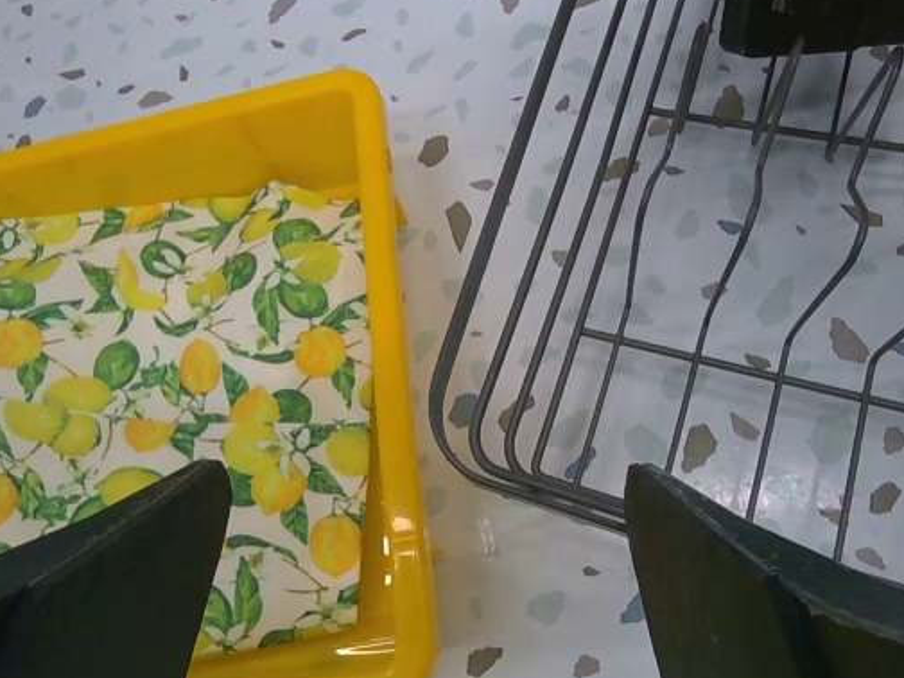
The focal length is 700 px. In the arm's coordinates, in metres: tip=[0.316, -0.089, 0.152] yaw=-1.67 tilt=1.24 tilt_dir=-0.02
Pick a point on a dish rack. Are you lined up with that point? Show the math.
Dish rack: pixel (748, 284)
Where the gripper would land if it went straight down: (510, 559)
Error right in the image ≈ 0.104 m
Error up in the image ≈ 0.109 m
Image right, in the arm's axes = (cos(yaw), sin(yaw)) = (cos(-1.67), sin(-1.67)) = (-0.099, -0.995)
Image up, in the arm's axes = (-sin(yaw), cos(yaw)) = (0.995, -0.099)
Move = error right × image right + error up × image up = 0.104 × (-0.099, -0.995) + 0.109 × (0.995, -0.099) = (0.098, -0.114) m
Target = tip + move = (0.316, -0.089) + (0.098, -0.114) = (0.414, -0.203) m
Distance to move = √(0.098² + (-0.114)²) = 0.150 m
Lined up (within 0.02 m)? 0.150 ≥ 0.02, so no
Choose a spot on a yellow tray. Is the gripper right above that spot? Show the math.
Yellow tray: pixel (314, 135)
Where the gripper would land if it went straight down: (510, 559)
Error right in the image ≈ -0.077 m
Error up in the image ≈ 0.178 m
Image right, in the arm's axes = (cos(yaw), sin(yaw)) = (cos(-1.67), sin(-1.67)) = (-0.099, -0.995)
Image up, in the arm's axes = (-sin(yaw), cos(yaw)) = (0.995, -0.099)
Move = error right × image right + error up × image up = -0.077 × (-0.099, -0.995) + 0.178 × (0.995, -0.099) = (0.185, 0.059) m
Target = tip + move = (0.316, -0.089) + (0.185, 0.059) = (0.501, -0.030) m
Distance to move = √(0.185² + 0.059²) = 0.194 m
Lined up (within 0.02 m)? 0.194 ≥ 0.02, so no
